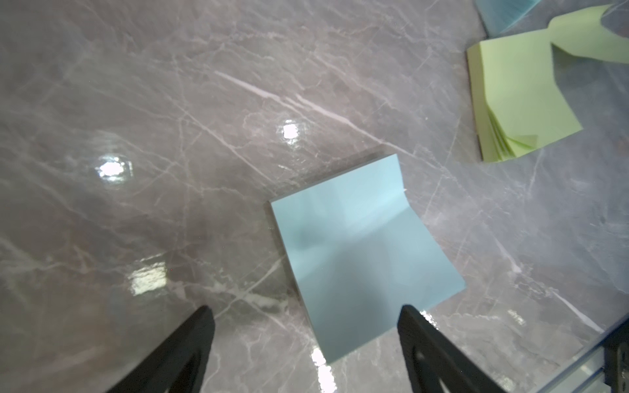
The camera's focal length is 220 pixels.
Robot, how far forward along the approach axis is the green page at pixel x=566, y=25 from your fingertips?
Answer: 15.6 cm
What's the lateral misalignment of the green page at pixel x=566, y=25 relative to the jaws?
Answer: Right by 21.3 cm
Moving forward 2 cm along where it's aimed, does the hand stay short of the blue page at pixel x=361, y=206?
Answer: Yes
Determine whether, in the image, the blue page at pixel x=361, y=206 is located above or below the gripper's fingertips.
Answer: Above
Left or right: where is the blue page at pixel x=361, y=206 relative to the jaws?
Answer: Right
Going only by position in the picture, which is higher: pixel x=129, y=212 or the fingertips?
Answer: Pixel x=129, y=212
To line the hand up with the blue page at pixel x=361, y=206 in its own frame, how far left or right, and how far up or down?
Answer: Right by 3.0 cm and up by 2.6 cm
